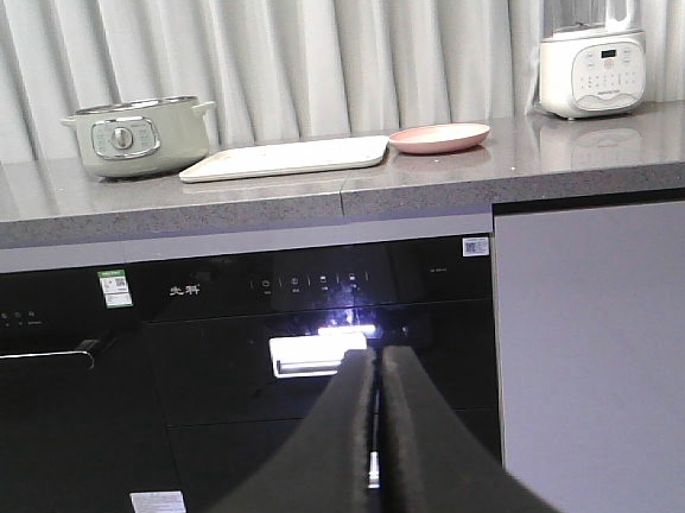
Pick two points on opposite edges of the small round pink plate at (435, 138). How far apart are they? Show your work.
True size: about 17.8 cm
Endpoints: (391, 143), (486, 134)
Size in the image = sqrt((486 - 391)^2 + (143 - 134)^2) = 95 px
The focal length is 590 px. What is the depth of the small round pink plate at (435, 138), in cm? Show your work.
Depth = focal length * true size / size in the image = 590 * 17.8 / 95 = 110.5 cm
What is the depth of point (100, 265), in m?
0.967
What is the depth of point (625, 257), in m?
0.904
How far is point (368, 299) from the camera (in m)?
0.961
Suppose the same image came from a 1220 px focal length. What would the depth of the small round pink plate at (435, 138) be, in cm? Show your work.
Depth = focal length * true size / size in the image = 1220 * 17.8 / 95 = 228.6 cm
